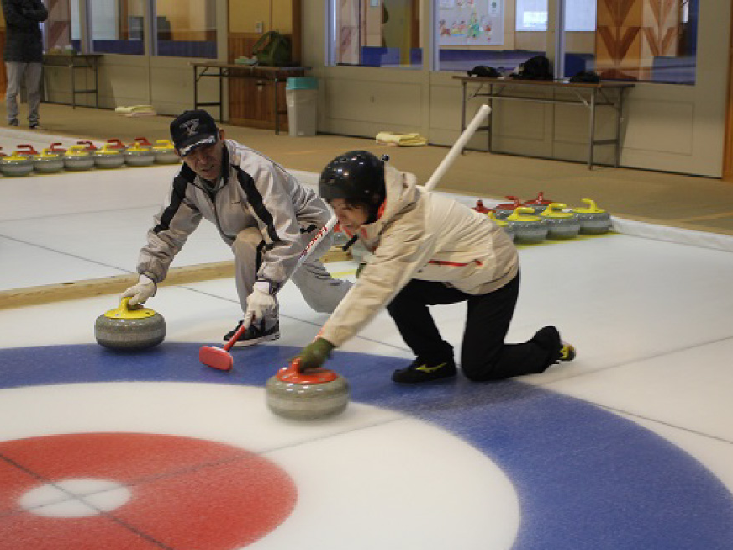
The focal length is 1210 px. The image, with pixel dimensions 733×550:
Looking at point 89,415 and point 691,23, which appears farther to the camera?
point 691,23

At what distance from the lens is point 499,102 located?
12.9m

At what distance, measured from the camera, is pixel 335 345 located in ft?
14.0

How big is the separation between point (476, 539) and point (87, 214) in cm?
639

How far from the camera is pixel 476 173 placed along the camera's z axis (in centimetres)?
1120

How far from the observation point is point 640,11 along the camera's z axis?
1132 cm

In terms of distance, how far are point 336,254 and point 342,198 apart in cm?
323

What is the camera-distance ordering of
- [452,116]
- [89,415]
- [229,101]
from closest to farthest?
[89,415] < [452,116] < [229,101]

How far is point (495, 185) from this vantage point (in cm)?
1038

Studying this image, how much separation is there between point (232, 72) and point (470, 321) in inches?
466

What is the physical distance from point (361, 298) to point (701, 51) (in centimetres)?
749

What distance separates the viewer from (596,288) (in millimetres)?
6562

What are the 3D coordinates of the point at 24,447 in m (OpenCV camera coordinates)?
(-1.16, 0.59, 4.11)

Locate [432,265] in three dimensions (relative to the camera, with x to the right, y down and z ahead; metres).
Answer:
(0.25, -0.04, 4.63)

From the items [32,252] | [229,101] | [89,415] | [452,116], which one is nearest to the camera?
[89,415]

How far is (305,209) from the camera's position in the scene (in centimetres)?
552

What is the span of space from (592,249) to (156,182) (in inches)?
183

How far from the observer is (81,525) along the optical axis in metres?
3.43

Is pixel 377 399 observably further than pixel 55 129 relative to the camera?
No

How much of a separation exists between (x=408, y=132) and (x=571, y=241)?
6.16 meters

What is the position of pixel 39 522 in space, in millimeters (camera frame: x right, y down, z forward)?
(-931, 706, 3444)

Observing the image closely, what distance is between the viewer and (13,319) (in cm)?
589

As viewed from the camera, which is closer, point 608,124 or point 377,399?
point 377,399
